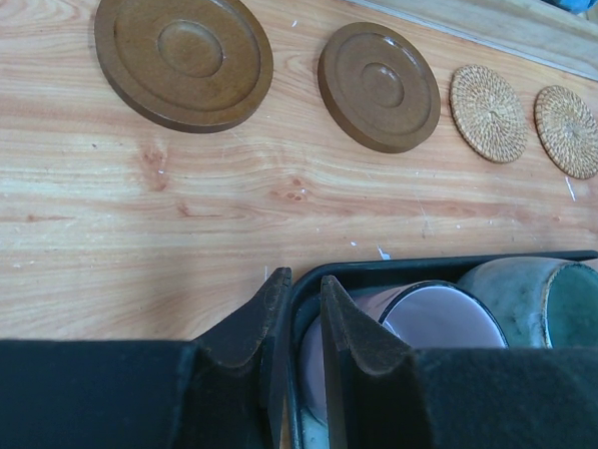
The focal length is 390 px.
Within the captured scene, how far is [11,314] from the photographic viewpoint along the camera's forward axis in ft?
0.62

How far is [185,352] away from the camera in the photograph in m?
0.04

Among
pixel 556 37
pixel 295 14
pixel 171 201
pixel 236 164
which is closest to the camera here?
pixel 171 201

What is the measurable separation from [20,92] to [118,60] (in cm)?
5.4

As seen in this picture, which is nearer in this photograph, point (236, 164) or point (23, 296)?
point (23, 296)

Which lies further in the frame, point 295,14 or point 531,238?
point 531,238

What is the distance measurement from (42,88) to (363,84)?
0.21 meters

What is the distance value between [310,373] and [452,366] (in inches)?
7.56

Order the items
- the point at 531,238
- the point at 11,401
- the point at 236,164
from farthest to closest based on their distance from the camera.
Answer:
the point at 531,238, the point at 236,164, the point at 11,401

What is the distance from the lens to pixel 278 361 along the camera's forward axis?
105 mm

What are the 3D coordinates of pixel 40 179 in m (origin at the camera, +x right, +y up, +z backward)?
(-0.136, 0.023, -0.207)

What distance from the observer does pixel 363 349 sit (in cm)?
7.8

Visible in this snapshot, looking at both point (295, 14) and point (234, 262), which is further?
point (295, 14)

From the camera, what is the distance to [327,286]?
0.417ft

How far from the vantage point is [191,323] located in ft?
0.72

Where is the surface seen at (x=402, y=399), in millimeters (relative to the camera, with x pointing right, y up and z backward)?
(11, -18, -39)

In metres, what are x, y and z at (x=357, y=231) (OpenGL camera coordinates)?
(0.041, -0.005, -0.278)

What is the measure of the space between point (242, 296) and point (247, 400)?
0.600 feet

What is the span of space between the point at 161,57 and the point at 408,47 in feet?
0.66

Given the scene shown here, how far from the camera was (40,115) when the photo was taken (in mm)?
214

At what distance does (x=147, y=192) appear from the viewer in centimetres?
22.7

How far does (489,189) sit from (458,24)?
6.21 inches

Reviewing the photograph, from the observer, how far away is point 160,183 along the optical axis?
0.23m
